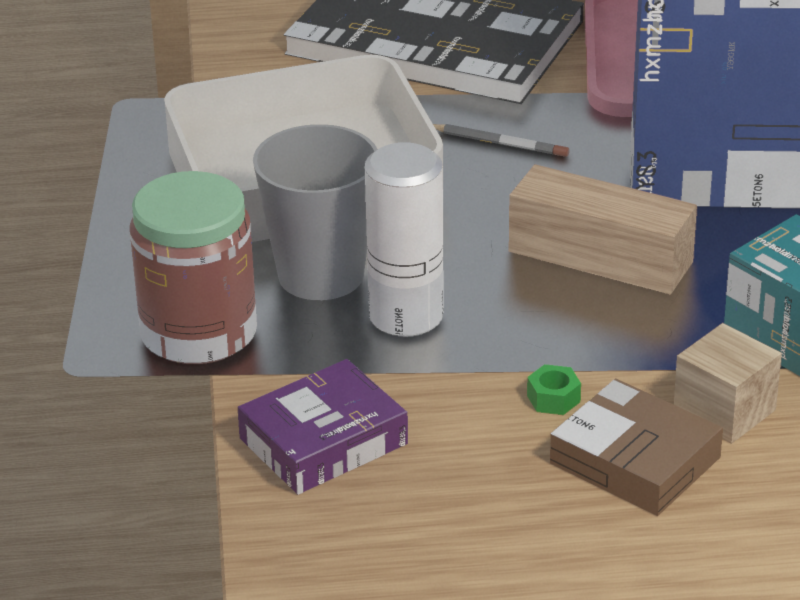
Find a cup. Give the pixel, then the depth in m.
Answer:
(315,220), 1.640 m

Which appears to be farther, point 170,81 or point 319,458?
point 170,81

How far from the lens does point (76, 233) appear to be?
3319 mm

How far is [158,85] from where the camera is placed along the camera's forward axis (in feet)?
10.835

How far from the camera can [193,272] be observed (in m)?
1.581

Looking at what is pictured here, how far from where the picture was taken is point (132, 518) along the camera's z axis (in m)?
2.826

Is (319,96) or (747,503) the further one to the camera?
(319,96)

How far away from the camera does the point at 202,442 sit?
293.9 cm

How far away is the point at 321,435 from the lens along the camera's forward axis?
60.06 inches

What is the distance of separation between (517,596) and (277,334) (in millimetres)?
314

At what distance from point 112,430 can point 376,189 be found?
143.8cm

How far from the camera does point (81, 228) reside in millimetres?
3329

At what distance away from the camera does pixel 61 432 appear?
9.711 ft

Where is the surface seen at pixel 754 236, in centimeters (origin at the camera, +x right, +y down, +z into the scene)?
(26.5, -4.7, 175.0)

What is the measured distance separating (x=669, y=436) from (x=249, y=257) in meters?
0.316

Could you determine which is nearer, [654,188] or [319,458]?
[319,458]

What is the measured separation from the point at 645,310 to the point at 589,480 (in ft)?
0.641

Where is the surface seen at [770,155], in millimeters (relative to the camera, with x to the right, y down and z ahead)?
(277, -108, 1752)

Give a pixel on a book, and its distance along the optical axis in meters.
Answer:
(444, 39), 1.956 meters
